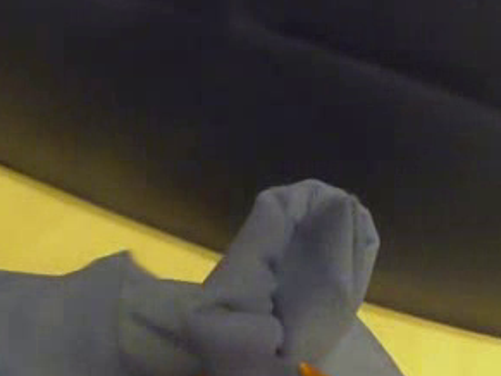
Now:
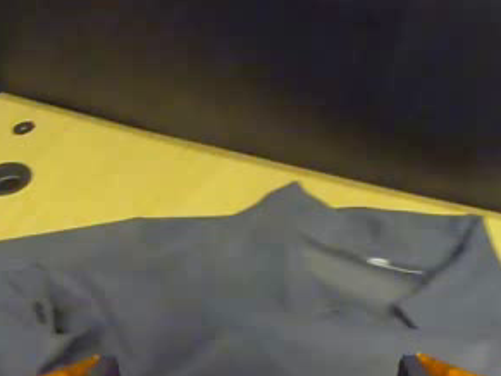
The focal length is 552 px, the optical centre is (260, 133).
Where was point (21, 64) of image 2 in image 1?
out of view
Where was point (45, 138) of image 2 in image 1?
out of view
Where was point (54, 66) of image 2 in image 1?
out of view
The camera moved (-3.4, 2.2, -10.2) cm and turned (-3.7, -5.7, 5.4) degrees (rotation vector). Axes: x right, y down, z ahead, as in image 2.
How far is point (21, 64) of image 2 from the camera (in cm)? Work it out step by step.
Same point in image 1: out of view, so can't triangulate
Depth ~ 54.6 cm
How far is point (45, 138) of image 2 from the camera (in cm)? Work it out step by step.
Same point in image 1: out of view, so can't triangulate
Depth ~ 56.9 cm
